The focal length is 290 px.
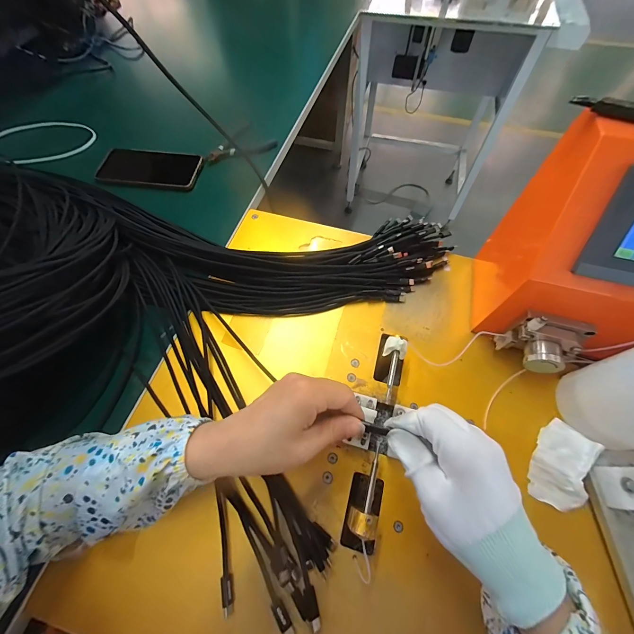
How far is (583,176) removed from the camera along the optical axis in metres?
0.224

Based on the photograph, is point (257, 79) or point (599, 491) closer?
point (599, 491)

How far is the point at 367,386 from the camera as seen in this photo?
0.322 metres

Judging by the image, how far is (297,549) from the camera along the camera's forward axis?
24.9cm

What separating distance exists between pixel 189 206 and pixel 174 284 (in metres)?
0.163

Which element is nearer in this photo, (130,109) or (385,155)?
(130,109)

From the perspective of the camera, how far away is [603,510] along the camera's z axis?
26.2cm

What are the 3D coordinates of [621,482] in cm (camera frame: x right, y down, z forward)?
(26.6, 14.5, 25.2)

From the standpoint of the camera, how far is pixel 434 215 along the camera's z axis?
1.430 meters

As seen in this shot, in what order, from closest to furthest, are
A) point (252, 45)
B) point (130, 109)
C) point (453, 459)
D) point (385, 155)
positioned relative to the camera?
1. point (453, 459)
2. point (130, 109)
3. point (252, 45)
4. point (385, 155)

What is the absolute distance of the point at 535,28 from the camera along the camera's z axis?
0.761m

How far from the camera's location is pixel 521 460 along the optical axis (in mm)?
285

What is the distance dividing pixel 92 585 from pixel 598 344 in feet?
1.658

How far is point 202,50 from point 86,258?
58.41 inches

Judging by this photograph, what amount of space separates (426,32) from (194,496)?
1.309 meters

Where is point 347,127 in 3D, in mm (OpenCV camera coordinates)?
(152, -946, 1444)

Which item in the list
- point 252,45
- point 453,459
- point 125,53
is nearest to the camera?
point 453,459

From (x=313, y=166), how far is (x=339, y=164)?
0.160 metres

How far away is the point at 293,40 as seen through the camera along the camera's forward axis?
121.7cm

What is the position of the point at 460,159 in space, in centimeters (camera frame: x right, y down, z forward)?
(69.4, -76.5, 140.3)

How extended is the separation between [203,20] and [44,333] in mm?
1572

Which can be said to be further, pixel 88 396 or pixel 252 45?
pixel 252 45

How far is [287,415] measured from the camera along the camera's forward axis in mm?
209
